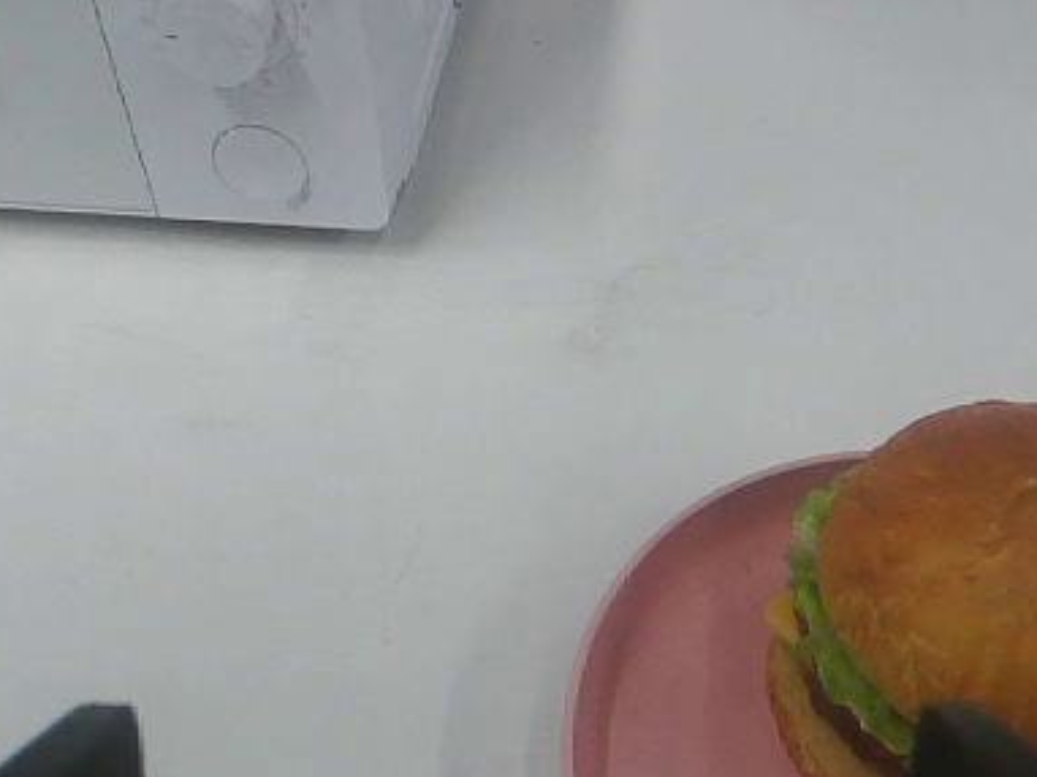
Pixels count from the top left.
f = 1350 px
If you edit the photo so the round button at pixel (261, 164) and the burger trade places, would the round button at pixel (261, 164) then be on the right or left of the burger?
=> right
Setting something down next to the round button at pixel (261, 164) but not between the round button at pixel (261, 164) and the burger, which side of the round button at pixel (261, 164) should it go, left or right?
=> left
Suppose the image were accidentally flipped left-to-right. On which side of centre would the microwave at pixel (188, 33) then be, right or left?
=> right
